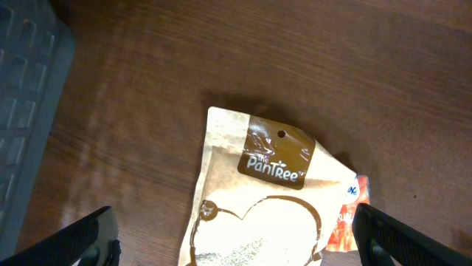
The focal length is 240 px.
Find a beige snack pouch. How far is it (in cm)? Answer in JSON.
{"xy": [273, 183], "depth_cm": 24.5}
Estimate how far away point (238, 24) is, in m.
0.277
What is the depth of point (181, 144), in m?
0.274
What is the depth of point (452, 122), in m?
0.267
